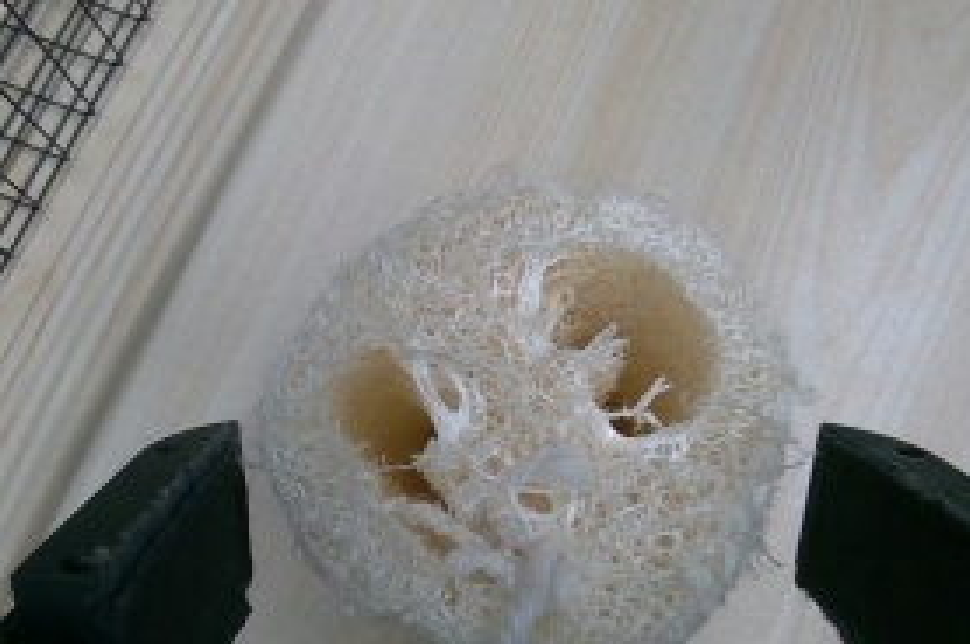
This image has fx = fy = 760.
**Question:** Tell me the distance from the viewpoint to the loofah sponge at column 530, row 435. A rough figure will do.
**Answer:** The loofah sponge at column 530, row 435 sits about 9 cm away.

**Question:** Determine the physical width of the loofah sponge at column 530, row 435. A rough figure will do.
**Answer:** It's about 6 cm across.

